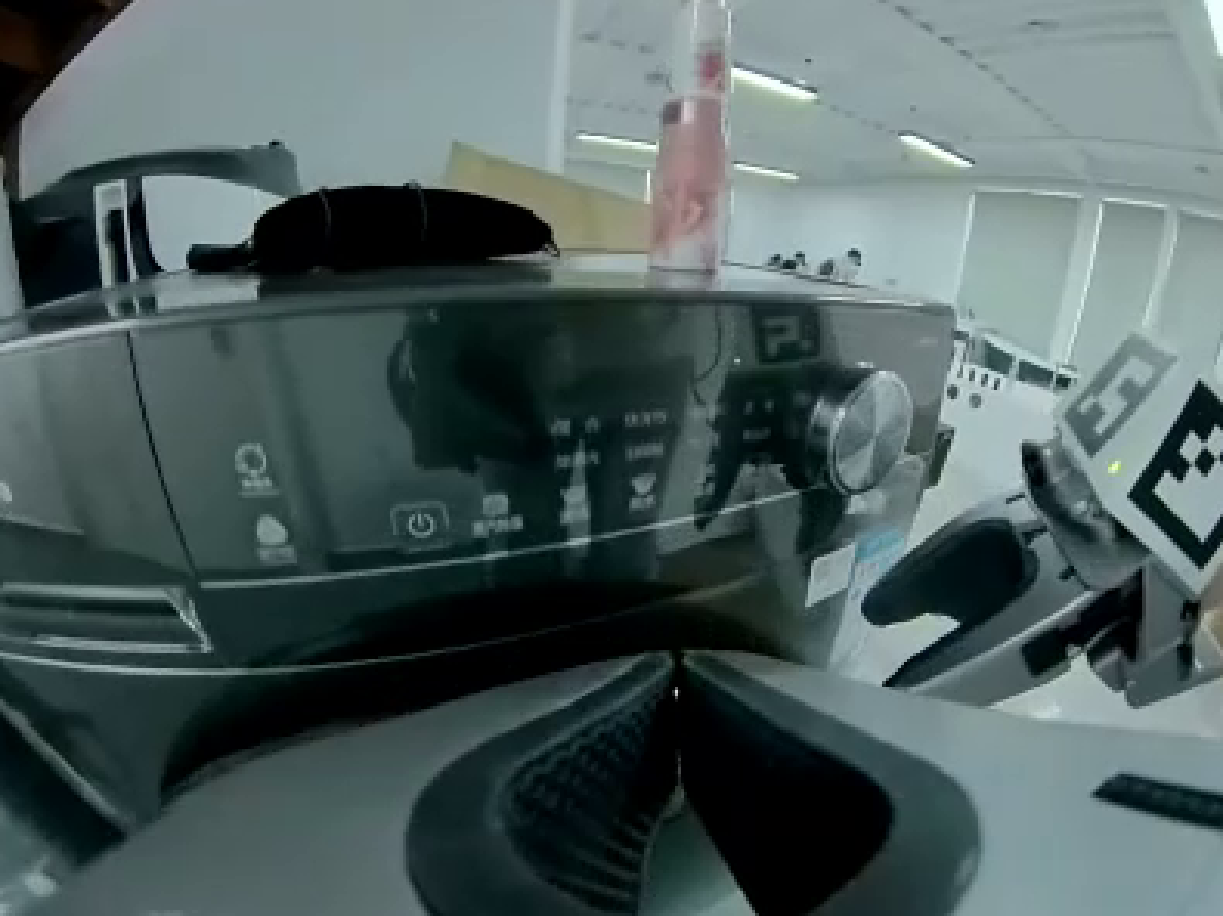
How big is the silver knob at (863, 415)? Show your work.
True size ≈ 6.2 cm
Endpoints: (838, 491), (878, 371)
Size in the image = sqrt((878 - 838)^2 + (491 - 371)^2) = 126 px
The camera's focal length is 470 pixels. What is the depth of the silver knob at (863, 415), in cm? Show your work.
Distance = focal length * true size / size in the image = 470 * 6.2 / 126 = 23.1 cm
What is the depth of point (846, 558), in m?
0.269
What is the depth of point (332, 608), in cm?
14.4
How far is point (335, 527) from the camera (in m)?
0.138
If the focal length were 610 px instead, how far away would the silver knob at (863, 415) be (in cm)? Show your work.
Distance = focal length * true size / size in the image = 610 * 6.2 / 126 = 30.0 cm
